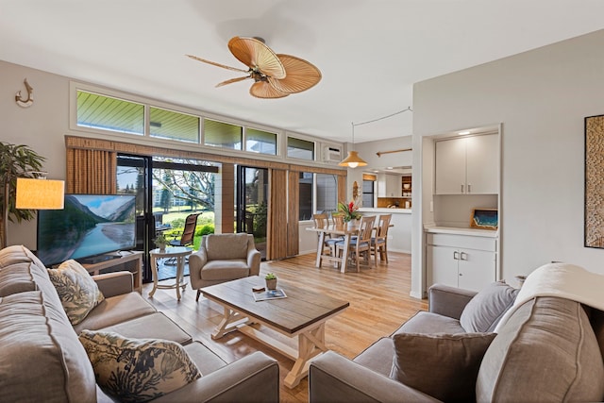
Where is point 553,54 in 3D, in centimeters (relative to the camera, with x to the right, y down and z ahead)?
(247, -145, 281)

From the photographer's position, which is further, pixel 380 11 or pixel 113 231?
pixel 113 231

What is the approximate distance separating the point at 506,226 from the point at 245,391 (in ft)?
10.4

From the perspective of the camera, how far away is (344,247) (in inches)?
200

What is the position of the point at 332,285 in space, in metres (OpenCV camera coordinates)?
(0.46, 1.25, 4.27)

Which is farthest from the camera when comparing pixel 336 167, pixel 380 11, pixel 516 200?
pixel 336 167

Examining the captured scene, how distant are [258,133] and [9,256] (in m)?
4.41

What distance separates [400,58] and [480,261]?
97.2 inches

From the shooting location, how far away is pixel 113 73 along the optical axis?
11.2ft

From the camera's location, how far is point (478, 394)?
0.91 m

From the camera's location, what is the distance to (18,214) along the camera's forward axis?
9.78 feet

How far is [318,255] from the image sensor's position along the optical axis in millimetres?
5527

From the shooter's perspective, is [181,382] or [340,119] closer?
[181,382]

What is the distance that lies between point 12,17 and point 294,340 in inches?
144

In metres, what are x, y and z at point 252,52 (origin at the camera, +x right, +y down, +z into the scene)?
(-0.39, -1.17, 2.25)

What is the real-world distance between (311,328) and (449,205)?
3050mm

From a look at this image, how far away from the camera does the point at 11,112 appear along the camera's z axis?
10.5 ft

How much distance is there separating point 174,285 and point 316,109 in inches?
137

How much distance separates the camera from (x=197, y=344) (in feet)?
5.48

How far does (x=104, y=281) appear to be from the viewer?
241cm

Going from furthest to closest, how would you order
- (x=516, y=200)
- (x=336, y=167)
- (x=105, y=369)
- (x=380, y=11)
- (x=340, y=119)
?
(x=336, y=167), (x=340, y=119), (x=516, y=200), (x=380, y=11), (x=105, y=369)

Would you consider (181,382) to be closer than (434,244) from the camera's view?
Yes

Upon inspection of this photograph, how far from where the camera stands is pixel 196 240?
6.78 m
